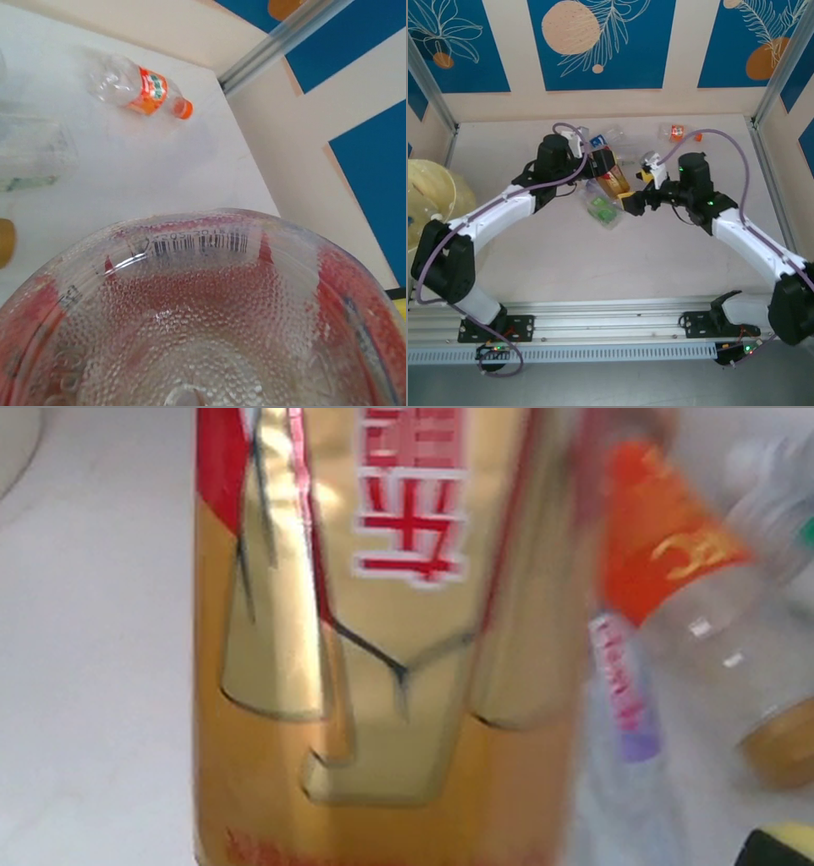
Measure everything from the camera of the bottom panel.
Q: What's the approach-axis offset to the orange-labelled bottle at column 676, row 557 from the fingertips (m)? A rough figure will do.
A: The orange-labelled bottle at column 676, row 557 is 0.22 metres ahead.
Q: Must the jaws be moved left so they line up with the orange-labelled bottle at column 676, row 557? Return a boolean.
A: false
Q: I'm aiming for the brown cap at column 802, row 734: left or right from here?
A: Looks like right.
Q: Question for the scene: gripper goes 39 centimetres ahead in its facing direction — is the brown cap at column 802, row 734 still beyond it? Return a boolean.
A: false
